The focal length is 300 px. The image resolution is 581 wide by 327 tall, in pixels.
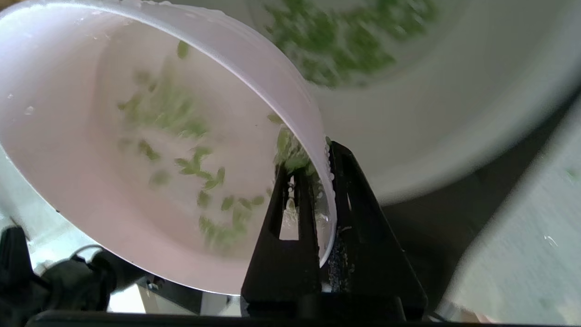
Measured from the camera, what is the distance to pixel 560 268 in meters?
0.313

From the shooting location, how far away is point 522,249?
319 mm

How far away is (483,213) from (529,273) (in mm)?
88

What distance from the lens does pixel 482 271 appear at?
34.5cm

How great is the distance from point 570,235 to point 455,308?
153 millimetres

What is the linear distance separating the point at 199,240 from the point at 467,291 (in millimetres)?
338

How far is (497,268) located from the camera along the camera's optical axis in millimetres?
337

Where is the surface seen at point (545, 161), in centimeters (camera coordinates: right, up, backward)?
(23.9, 0.2, -28.1)

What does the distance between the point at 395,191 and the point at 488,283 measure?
16.1 centimetres

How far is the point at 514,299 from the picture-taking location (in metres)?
0.344

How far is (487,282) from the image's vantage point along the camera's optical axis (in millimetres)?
348

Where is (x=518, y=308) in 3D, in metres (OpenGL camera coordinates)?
(0.263, -0.167, -0.346)

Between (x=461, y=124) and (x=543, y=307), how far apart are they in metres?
0.238

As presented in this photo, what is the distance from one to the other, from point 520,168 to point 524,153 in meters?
0.016

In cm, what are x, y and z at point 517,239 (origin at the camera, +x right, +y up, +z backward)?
(24.1, -8.1, -31.7)

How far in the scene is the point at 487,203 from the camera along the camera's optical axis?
31.3cm

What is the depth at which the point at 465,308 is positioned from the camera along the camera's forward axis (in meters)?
0.373

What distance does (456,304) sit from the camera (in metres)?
0.374
